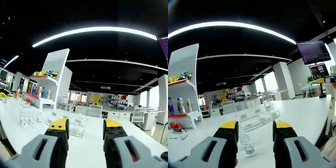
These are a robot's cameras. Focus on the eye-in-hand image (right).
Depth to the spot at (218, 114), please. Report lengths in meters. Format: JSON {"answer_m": 2.14}
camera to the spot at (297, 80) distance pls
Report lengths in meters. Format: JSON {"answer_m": 4.57}
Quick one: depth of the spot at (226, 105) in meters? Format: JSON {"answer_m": 1.22}
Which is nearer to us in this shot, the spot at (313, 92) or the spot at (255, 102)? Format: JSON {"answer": "spot at (313, 92)"}
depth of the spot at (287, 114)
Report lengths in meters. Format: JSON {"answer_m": 0.53}
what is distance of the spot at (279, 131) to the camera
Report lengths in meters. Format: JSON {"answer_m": 0.07}
